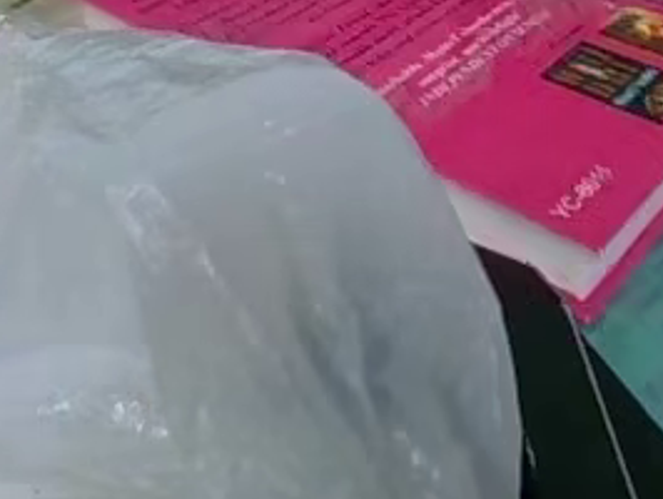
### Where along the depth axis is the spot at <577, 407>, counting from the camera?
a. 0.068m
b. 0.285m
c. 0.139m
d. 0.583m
a

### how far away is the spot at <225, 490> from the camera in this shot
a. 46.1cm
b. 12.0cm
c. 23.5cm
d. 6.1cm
d

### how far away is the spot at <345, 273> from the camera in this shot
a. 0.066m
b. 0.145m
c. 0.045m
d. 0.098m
a

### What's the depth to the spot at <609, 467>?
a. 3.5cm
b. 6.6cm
b

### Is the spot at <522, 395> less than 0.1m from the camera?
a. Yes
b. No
a

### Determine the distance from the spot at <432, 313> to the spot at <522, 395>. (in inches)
0.3in.

